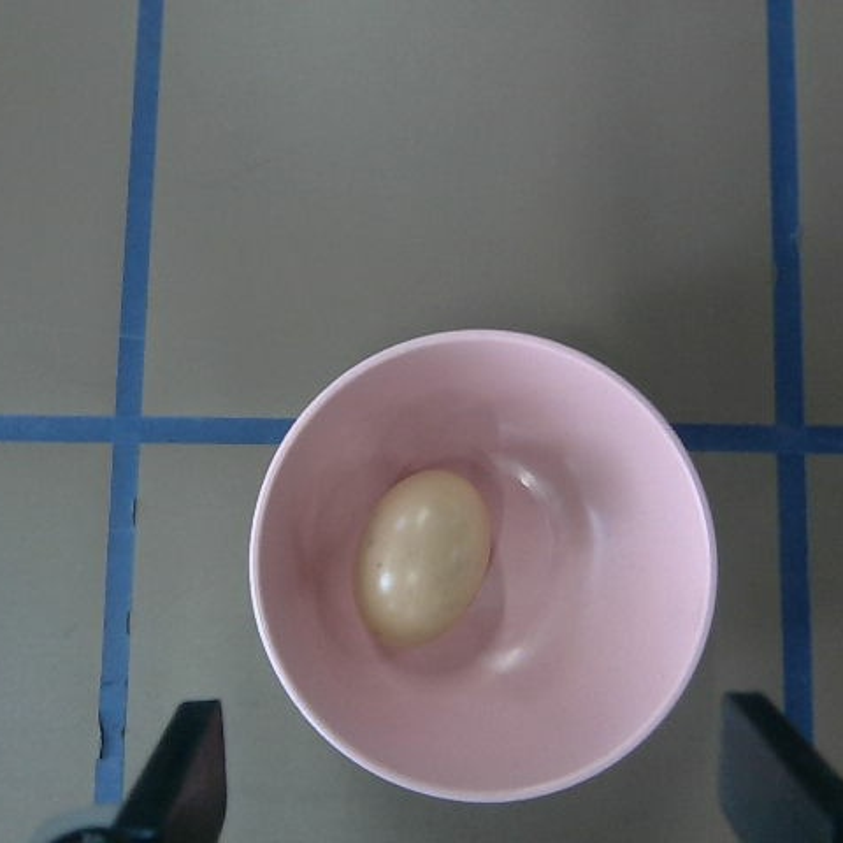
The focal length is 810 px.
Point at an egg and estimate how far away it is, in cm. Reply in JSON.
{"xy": [425, 540], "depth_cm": 27.1}
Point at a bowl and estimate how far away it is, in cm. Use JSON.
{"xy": [575, 650], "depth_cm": 26.7}
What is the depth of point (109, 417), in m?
0.30
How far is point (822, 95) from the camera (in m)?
0.30
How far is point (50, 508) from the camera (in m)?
0.30
